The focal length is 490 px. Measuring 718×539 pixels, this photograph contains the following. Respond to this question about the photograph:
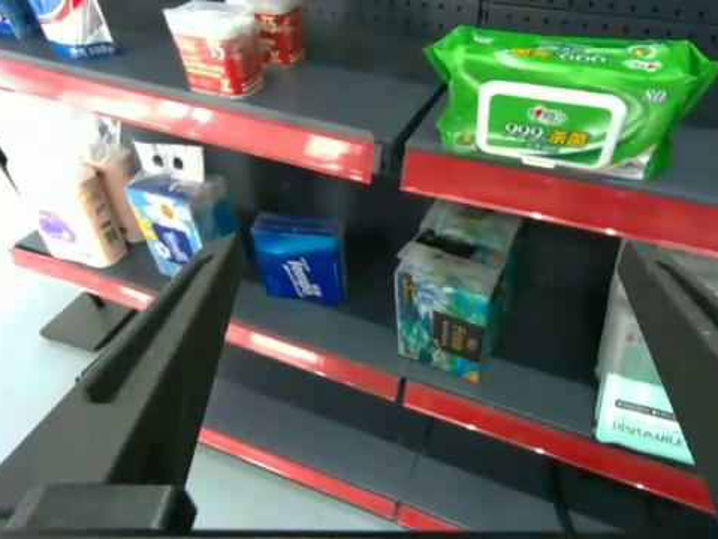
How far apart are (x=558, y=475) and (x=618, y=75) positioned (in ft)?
2.84

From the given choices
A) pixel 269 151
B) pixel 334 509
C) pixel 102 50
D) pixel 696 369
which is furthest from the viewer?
pixel 334 509

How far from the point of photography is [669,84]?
0.34m

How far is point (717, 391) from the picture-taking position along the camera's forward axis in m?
0.08

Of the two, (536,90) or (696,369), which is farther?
(536,90)

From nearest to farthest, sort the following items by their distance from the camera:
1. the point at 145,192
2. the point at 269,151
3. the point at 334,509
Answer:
1. the point at 269,151
2. the point at 145,192
3. the point at 334,509

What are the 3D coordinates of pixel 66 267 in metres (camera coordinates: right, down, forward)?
(-0.612, -0.004, 1.091)

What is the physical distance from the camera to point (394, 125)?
0.50 meters

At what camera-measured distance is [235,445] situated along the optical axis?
1126 mm

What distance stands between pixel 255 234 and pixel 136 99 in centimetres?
27.0

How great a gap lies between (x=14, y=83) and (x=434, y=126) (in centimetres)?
59.5

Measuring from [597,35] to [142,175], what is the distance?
0.73m

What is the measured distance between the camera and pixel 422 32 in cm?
70.0

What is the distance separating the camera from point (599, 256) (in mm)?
807

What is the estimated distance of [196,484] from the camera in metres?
1.23

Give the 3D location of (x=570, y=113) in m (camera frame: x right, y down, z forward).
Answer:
(0.167, -0.123, 0.381)

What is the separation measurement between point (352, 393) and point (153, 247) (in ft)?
1.79

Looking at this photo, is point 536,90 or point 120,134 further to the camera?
point 120,134

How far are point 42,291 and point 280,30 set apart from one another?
1.82 metres

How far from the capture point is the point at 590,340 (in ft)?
2.54

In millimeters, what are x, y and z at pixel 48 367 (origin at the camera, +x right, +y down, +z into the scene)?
(-1028, 327, 1726)

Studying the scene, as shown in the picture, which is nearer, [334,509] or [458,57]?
[458,57]

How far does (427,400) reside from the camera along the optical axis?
2.419 feet
